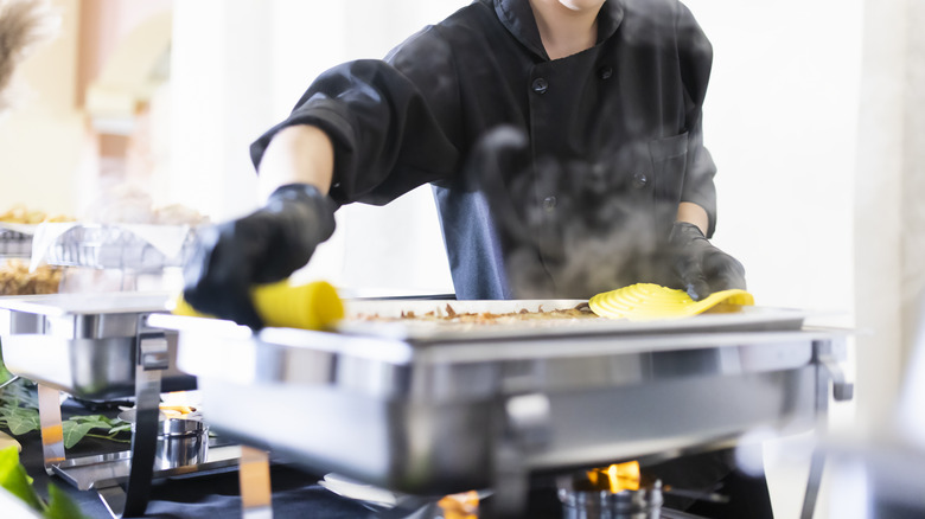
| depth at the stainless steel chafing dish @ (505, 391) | 0.995 metres |
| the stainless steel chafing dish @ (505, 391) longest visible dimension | 0.592 metres |
